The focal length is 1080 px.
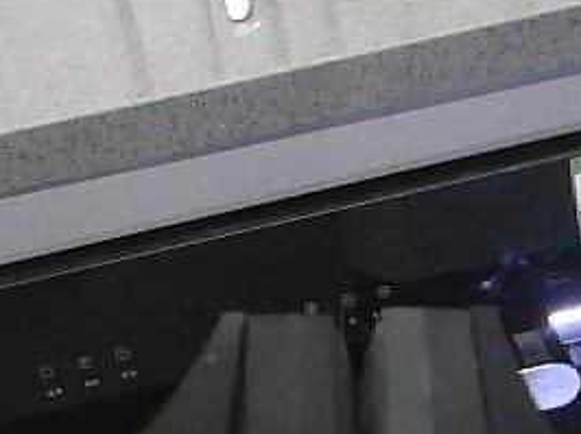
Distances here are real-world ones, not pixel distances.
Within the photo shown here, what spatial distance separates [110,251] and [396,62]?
22.1cm

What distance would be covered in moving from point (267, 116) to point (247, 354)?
56.7 centimetres

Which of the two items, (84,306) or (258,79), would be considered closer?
(258,79)

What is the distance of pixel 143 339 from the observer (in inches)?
28.63

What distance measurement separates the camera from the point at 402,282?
2.372 ft

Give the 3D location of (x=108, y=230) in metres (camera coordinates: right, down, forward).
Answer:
(-0.116, 0.008, 0.705)

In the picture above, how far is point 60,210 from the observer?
69.8cm

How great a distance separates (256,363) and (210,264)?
0.601 m

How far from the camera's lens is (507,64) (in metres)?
0.662

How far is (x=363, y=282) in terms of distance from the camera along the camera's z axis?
0.721 meters

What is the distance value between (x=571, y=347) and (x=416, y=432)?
27.03 inches

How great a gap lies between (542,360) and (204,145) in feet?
0.865

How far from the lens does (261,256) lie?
2.320 ft

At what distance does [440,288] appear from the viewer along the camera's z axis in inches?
28.60

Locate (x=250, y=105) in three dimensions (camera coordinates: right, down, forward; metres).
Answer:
(-0.025, -0.068, 0.667)

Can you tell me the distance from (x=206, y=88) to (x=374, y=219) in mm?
138

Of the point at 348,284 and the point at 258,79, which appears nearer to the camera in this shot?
the point at 258,79

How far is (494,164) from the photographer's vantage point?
2.274 ft

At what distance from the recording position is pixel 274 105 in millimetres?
668

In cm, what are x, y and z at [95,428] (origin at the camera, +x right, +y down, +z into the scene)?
(-13.0, 14.0, 75.4)

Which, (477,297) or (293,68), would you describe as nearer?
(293,68)
